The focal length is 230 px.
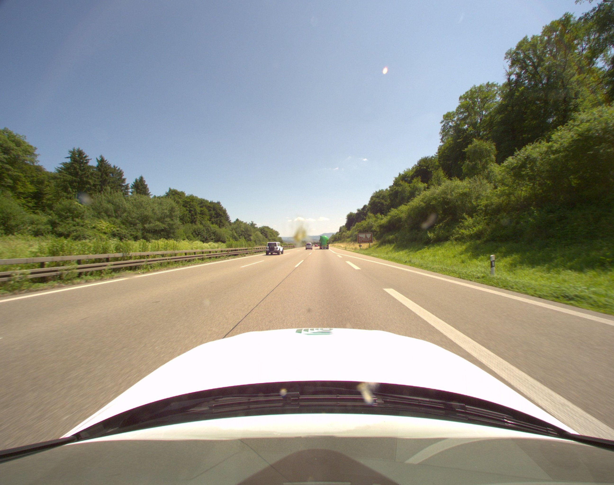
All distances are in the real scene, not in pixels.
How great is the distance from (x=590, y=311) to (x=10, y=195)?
77.6 metres

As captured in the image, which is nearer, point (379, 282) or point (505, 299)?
point (505, 299)

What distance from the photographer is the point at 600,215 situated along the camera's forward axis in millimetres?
10019

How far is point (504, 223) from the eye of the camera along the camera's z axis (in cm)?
1566

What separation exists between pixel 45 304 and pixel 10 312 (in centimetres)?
75

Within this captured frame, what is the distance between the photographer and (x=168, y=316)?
503 cm

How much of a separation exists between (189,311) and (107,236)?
51234 mm

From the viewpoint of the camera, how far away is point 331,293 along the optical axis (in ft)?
23.1

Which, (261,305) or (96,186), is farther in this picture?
(96,186)

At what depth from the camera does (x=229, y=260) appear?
22416 mm

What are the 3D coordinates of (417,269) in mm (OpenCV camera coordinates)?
(5781, 1549, 12524)

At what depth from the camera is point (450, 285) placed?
26.0ft

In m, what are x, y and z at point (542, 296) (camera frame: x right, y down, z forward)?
(6.16, 1.46, 6.12)

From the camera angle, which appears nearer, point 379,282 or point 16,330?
point 16,330

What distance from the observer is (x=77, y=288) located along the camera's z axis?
848 centimetres

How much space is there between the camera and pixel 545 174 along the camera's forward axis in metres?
13.3

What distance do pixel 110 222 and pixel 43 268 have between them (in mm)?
46453

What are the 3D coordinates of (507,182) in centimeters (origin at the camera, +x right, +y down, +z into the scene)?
(1404, -415, 1646)

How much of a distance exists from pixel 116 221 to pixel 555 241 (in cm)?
6168

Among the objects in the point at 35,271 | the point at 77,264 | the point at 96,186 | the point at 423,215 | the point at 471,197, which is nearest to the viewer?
the point at 35,271

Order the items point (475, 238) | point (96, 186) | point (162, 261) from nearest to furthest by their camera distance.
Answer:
point (162, 261) < point (475, 238) < point (96, 186)

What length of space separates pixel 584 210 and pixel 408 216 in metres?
24.0

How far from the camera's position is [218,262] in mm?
20529
